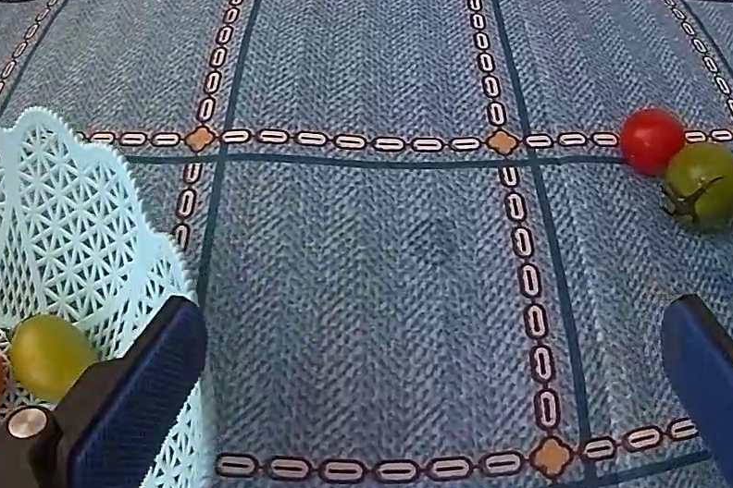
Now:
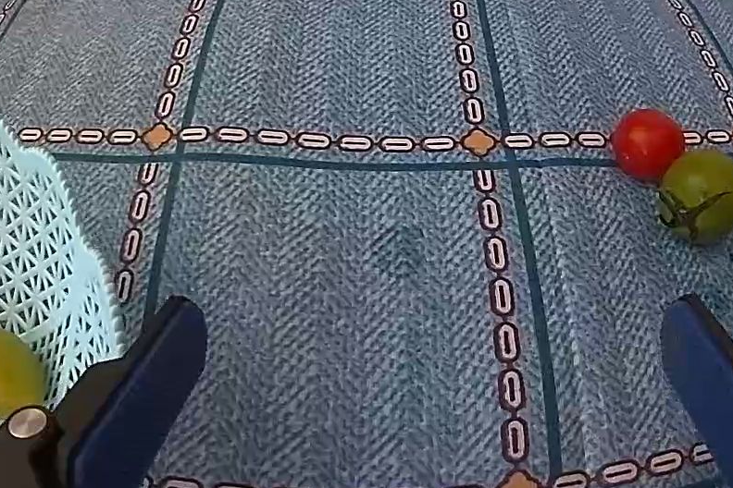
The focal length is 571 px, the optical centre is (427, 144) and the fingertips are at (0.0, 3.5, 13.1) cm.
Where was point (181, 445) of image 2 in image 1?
[235, 423]
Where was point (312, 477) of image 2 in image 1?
[360, 448]
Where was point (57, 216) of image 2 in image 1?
[118, 207]
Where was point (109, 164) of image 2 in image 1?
[154, 165]
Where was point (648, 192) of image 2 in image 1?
[658, 185]
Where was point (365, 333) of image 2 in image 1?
[406, 314]
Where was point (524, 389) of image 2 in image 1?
[553, 363]
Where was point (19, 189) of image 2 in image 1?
[76, 184]
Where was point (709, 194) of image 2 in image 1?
[704, 182]
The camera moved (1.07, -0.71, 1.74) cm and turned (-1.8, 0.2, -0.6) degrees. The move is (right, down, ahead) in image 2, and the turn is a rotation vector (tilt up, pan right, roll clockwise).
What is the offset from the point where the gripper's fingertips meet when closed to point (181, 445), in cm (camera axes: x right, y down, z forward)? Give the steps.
Match in image 1: (235, 423)
Lens distortion: too large to triangulate
Estimated depth ≈ 13.6 cm
Right of the camera ≈ -7.1 cm
Down from the camera ≈ 8.7 cm
From the fingertips = (right, down, depth) − fingertips = (-7.1, 8.7, 13.6) − (0.0, 3.5, 13.1) = (-7.1, 5.2, 0.5) cm
Is that point where the fingertips would close? no
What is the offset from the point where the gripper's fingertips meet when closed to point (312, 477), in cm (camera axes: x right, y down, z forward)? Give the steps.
Match in image 1: (360, 448)
Lens distortion: too large to triangulate
Estimated depth ≈ 13.7 cm
Right of the camera ≈ -3.2 cm
Down from the camera ≈ 9.3 cm
From the fingertips = (right, down, depth) − fingertips = (-3.2, 9.3, 13.7) − (0.0, 3.5, 13.1) = (-3.2, 5.8, 0.6) cm
Is that point where the fingertips would close? no
